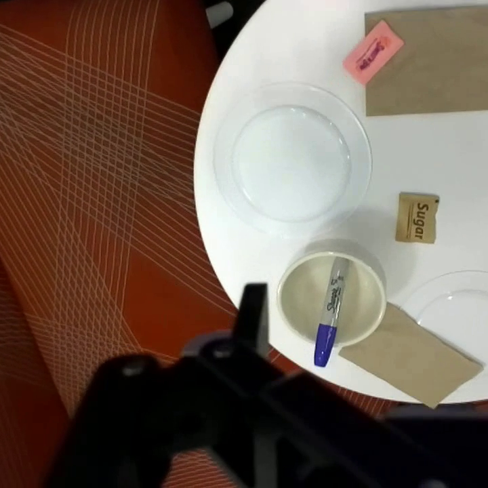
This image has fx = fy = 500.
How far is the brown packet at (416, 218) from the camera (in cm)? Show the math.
Physical size ≈ 5.9 cm
Edge pixels: (414, 241), (419, 194)
Size in the image = √((419 − 414)² + (241 − 194)²) = 47 px
Depth = focal length × physical size ÷ size in the image = 500 × 5.9 ÷ 47 = 62.8 cm
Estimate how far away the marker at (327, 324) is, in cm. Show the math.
Physical size ≈ 14.0 cm
Edge pixels: (320, 366), (341, 257)
Size in the image = √((341 − 320)² + (366 − 257)²) = 111 px
Depth = focal length × physical size ÷ size in the image = 500 × 14.0 ÷ 111 = 63.1 cm
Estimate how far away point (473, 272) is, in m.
0.628
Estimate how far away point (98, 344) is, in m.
1.016
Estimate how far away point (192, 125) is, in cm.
83.6
